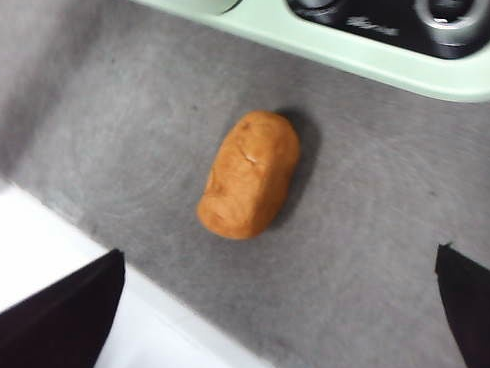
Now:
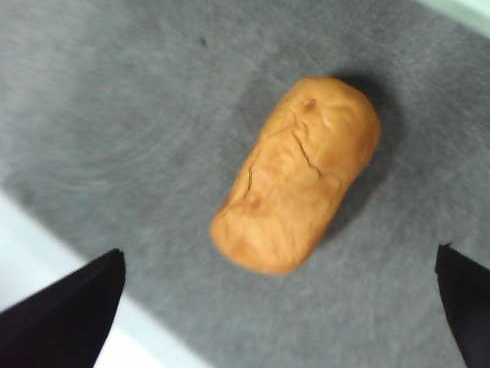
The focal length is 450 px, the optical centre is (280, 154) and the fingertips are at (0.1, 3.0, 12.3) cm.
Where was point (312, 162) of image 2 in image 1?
[247, 157]
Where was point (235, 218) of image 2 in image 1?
[208, 201]
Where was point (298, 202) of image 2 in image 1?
[242, 182]
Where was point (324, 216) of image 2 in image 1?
[259, 189]
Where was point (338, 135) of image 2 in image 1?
[261, 139]
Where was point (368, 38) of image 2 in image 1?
[291, 86]
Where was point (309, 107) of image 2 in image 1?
[245, 127]
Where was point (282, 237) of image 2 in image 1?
[236, 207]
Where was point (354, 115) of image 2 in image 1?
[272, 127]
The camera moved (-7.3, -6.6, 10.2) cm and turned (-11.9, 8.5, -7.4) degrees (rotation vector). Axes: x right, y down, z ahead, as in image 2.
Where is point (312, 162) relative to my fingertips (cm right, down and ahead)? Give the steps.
Match in image 1: (247, 157)
Lens distortion: small
Corrected for the turn = (247, 157) rotated by (11.9, -8.5, 7.4) degrees = (183, 52)
Shift in x = 183 - 312 = -129 px
Pixels from centre = 183 - 280 = -97 px
Depth = (focal length * move right - pixels from centre * move ahead) / shift = (450 * (-7.3) - (-97) * 10.2) / (-129) = (-3285 - (-989.4)) / (-129) = -2295.6 / (-129) = 17.8 cm
Right of the camera = (x - centre x) * depth / focal length = (312 - 280) * 17.8 / 450 = 1.3 cm
Down from the camera = (y - centre y) * depth / focal length = (162 - 154) * 17.8 / 450 = 0.3 cm
From the fingertips = (right, down, depth) - fingertips = (1.3, 0.3, 17.8) - (0.1, 3.0, 12.3) = (1.2, -2.7, 5.5) cm
Between the fingers? no
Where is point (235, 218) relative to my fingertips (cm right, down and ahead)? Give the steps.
Match in image 1: (208, 201)
Lens distortion: small
Corrected for the turn = (208, 201) rotated by (11.9, -8.5, 7.4) degrees = (137, 93)
Shift in y = 93 - 218 = -125 px
Pixels from centre = 93 - 154 = -61 px
Depth = (focal length * move down - pixels from centre * move ahead) / shift = (450 * (-6.6) - (-61) * 10.2) / (-125) = (-2970 - (-622.2)) / (-125) = -2347.8 / (-125) = 18.8 cm
Right of the camera = (x - centre x) * depth / focal length = (235 - 280) * 18.8 / 450 = -1.9 cm
Down from the camera = (y - centre y) * depth / focal length = (218 - 154) * 18.8 / 450 = 2.7 cm
From the fingertips = (right, down, depth) - fingertips = (-1.9, 2.7, 18.8) - (0.1, 3.0, 12.3) = (-2.0, -0.3, 6.5) cm
Between the fingers? no
